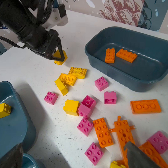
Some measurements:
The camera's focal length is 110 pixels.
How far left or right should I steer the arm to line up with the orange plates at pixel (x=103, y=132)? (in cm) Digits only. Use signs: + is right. +7.2
